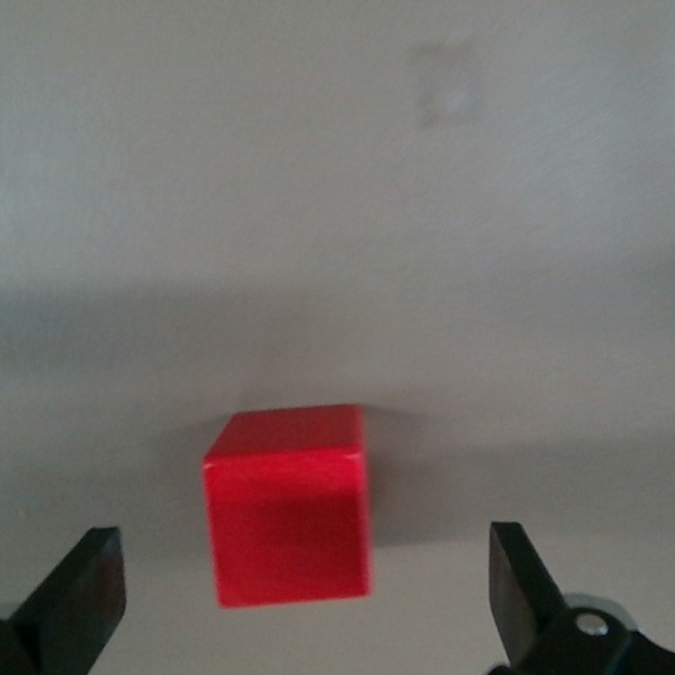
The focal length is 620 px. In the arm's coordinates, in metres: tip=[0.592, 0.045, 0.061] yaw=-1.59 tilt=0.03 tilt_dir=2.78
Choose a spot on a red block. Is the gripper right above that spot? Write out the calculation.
Red block: pixel (285, 471)
Spot straight below the gripper: (315, 501)
Error right in the picture ≈ -0.009 m
Error up in the picture ≈ 0.010 m
Picture right, in the arm's axes = (cos(yaw), sin(yaw)) = (cos(-1.59), sin(-1.59)) = (-0.019, -1.000)
Picture up, in the arm's axes = (-sin(yaw), cos(yaw)) = (1.000, -0.019)
Move = error right × picture right + error up × picture up = -0.009 × (-0.019, -1.000) + 0.010 × (1.000, -0.019) = (0.010, 0.009) m
New position = tip + move = (0.592, 0.045) + (0.010, 0.009) = (0.602, 0.054) m
Length of the move = √(0.010² + 0.009²) = 0.013 m
Lined up (within 0.02 m)? 0.013 < 0.02, so yes
